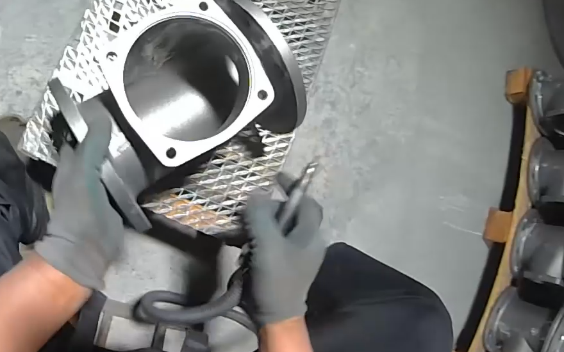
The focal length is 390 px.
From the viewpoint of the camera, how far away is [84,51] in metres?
0.51

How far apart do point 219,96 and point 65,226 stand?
1.179 feet

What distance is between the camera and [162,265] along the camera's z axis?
76.4 cm

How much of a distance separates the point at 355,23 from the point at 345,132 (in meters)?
0.28

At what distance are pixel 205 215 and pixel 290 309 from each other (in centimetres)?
26.8

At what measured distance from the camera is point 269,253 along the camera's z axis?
388mm

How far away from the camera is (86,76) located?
0.51 metres

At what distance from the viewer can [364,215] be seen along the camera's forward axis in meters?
0.98

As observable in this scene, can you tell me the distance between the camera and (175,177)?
1.906 feet

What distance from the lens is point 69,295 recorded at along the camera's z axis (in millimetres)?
298

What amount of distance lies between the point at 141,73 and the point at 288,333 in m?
0.36

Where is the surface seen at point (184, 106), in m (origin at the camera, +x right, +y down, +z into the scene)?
(-0.136, -0.097, 0.531)

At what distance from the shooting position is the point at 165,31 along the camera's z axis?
1.343ft

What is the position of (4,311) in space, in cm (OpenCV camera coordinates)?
(-21.8, 12.6, 25.5)

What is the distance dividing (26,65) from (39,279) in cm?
56.9

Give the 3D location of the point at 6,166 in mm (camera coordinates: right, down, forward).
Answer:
(-363, -1, 431)

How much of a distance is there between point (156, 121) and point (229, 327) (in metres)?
0.50

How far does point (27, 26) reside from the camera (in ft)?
2.10
